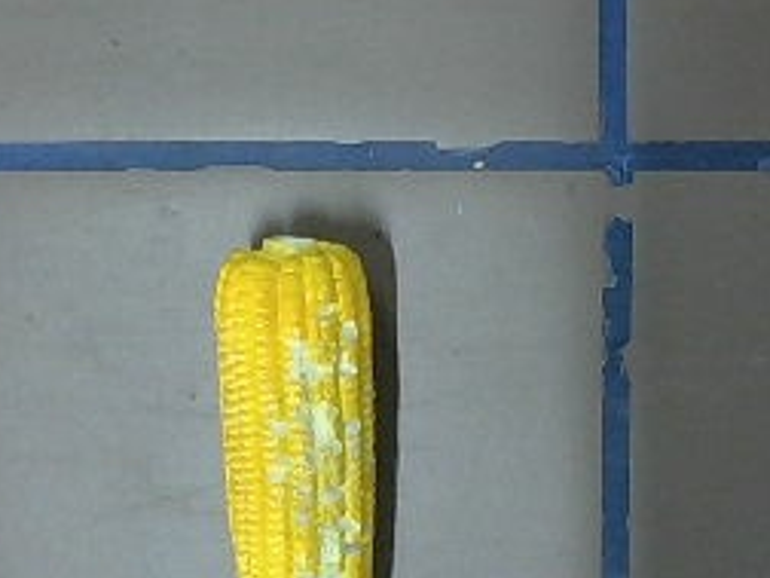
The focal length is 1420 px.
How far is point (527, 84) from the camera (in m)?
0.490
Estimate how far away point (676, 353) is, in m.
0.500
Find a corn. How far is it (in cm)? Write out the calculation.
Position in the image: (294, 319)
Edges: (227, 503), (371, 498)
Apparent span = sqrt((371 - 227)^2 + (503 - 498)^2) = 144 px
Real span ≈ 4.7 cm
Distance from the camera = focal length * real span / apparent span = 1420 * 4.7 / 144 = 46.3 cm
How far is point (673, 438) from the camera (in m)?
0.504
